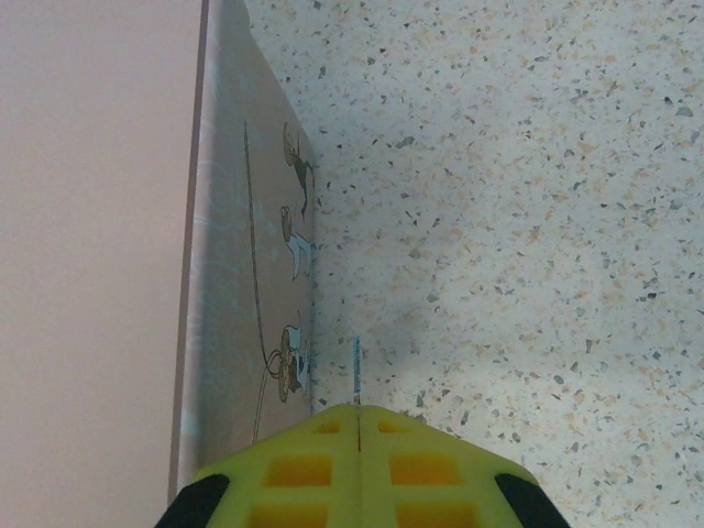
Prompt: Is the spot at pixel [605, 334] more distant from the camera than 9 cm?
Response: yes

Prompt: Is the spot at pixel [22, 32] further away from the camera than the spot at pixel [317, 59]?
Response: no

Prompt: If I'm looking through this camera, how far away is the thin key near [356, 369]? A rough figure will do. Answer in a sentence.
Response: It's about 15 cm away.

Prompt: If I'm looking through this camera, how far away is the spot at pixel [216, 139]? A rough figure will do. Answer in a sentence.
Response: It's roughly 8 cm from the lens.

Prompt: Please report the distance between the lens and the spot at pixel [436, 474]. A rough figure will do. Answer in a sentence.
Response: Its depth is about 7 cm.

